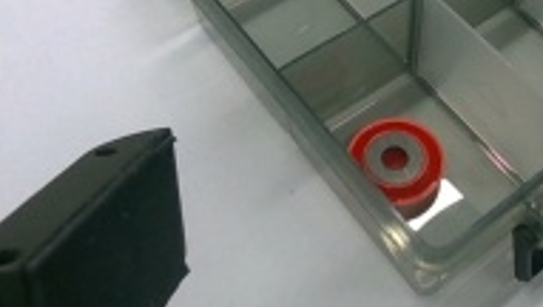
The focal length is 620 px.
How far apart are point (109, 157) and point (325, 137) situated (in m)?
0.073

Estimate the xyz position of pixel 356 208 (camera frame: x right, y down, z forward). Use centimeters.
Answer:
(2.5, 1.6, 18.1)

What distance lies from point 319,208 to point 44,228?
0.120 m

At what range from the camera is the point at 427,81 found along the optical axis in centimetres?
19.6

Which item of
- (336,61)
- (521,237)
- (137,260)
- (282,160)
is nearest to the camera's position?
(137,260)

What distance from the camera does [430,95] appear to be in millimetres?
197

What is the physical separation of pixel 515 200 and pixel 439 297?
0.143 ft

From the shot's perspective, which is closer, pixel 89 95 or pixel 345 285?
pixel 345 285

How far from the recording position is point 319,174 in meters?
0.191

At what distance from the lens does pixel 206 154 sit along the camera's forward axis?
20.1 centimetres

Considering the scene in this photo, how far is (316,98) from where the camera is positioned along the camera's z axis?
0.599 ft

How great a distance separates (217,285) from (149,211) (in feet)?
0.318

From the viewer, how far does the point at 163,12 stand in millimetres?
233

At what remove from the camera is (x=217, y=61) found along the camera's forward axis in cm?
21.9

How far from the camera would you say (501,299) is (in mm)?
164

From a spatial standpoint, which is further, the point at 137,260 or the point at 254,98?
the point at 254,98

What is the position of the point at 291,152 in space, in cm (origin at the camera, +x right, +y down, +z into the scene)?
(0.7, -0.1, 19.7)

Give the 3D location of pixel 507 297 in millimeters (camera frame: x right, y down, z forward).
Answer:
(65, 40, 164)

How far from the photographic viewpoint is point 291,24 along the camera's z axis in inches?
8.65

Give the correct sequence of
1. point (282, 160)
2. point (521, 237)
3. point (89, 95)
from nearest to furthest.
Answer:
point (521, 237) → point (282, 160) → point (89, 95)

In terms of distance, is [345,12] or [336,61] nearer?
[336,61]

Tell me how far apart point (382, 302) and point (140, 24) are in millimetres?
132

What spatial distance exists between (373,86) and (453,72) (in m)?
0.028
